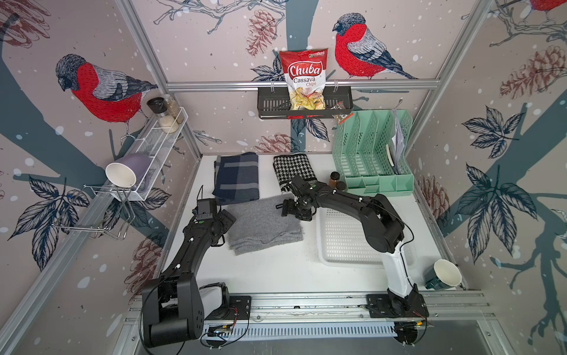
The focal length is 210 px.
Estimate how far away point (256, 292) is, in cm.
80.0
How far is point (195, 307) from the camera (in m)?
0.422
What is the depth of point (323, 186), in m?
0.712
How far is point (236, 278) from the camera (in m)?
0.820
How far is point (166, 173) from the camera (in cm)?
98.7
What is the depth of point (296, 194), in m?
0.796
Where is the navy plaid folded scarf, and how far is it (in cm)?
(238, 173), 111.8 cm
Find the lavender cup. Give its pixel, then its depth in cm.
(134, 167), 62.0 cm
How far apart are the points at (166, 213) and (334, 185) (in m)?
0.786
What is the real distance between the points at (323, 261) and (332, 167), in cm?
54.2
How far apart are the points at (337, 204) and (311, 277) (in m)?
0.373
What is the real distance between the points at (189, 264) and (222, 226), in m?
0.309
